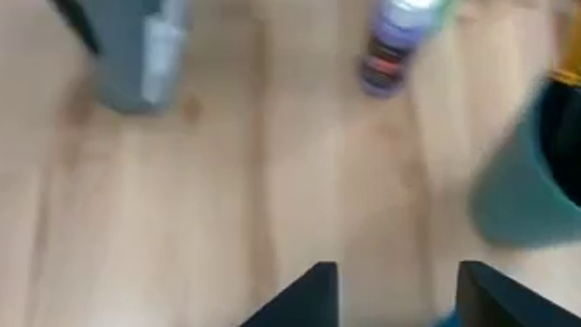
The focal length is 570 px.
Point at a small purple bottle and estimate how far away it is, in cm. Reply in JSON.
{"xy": [407, 14], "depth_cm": 29.4}
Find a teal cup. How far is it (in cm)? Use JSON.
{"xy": [526, 215], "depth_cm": 28.1}
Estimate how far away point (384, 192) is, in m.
0.360
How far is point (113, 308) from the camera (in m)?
0.316
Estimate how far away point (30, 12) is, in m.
0.360
